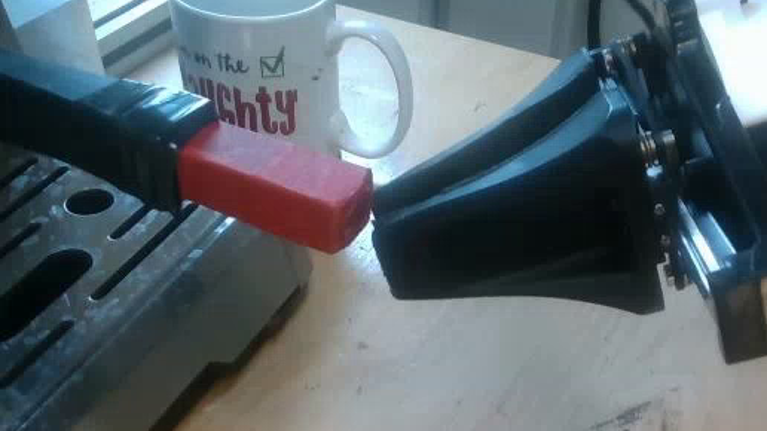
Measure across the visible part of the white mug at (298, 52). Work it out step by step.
Real size ≈ 12.2 cm
Endpoints: (170, 12), (411, 88)
Size in the image = √((411 − 170)² + (88 − 12)²) = 253 px
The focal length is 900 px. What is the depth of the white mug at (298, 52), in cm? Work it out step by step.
Distance = focal length × real size ÷ size in the image = 900 × 12.2 ÷ 253 = 43.4 cm
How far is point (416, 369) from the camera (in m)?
0.399
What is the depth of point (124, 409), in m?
0.320
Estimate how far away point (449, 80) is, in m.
0.599
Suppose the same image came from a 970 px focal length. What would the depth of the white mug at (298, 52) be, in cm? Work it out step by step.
Distance = focal length × real size ÷ size in the image = 970 × 12.2 ÷ 253 = 46.8 cm
